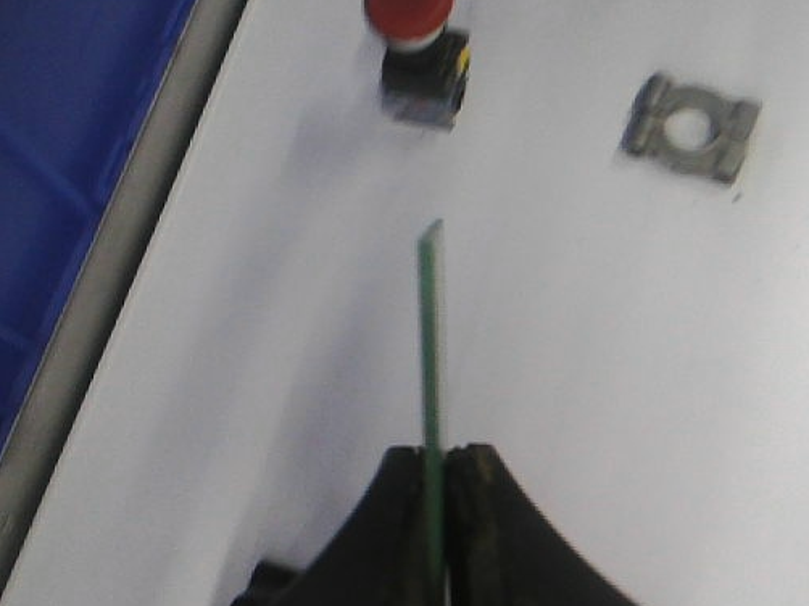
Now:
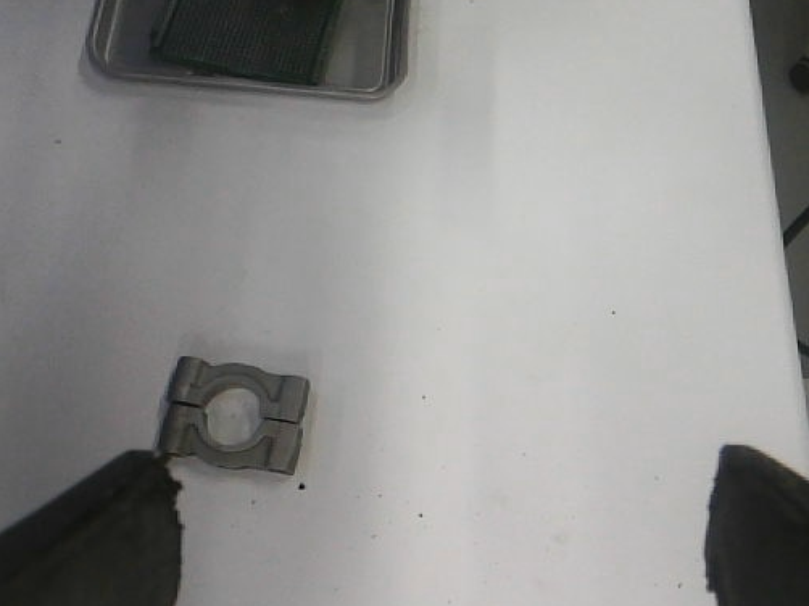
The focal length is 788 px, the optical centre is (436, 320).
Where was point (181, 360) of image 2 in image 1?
[650, 78]
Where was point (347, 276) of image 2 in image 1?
[798, 32]
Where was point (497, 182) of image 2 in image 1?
out of view
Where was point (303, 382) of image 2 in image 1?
[753, 109]
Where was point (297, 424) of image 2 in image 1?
[743, 143]
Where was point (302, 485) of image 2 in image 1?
[737, 196]
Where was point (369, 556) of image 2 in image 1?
[792, 260]
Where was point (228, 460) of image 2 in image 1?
[681, 161]
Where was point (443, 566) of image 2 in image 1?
out of view
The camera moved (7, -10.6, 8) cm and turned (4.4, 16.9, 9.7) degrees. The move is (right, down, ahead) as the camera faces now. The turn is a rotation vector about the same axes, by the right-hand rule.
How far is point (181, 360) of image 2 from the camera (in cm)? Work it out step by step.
Match in image 1: (650, 78)
Lens distortion: small
With the camera's turn undone = (650, 78) rotated by (-4.4, -16.9, -9.7) degrees = (375, 137)
Parallax in y = 137 − 360 = -223 px
Pixels from centre = 137 − 320 = -183 px
Depth = (focal length × move down − pixels from centre × move ahead) ÷ parallax = (788 × (-10.6) − (-183) × 8) ÷ (-223) = (-8352.8 − (-1464)) ÷ (-223) = -6888.8 ÷ (-223) = 30.9 cm
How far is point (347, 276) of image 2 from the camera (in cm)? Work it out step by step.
Match in image 1: (798, 32)
Lens distortion: small
With the camera's turn undone = (798, 32) rotated by (-4.4, -16.9, -9.7) degrees = (497, 85)
Parallax in y = 85 − 276 = -191 px
Pixels from centre = 85 − 320 = -235 px
Depth = (focal length × move down − pixels from centre × move ahead) ÷ parallax = (788 × (-10.6) − (-235) × 8) ÷ (-191) = (-8352.8 − (-1880)) ÷ (-191) = -6472.8 ÷ (-191) = 33.9 cm
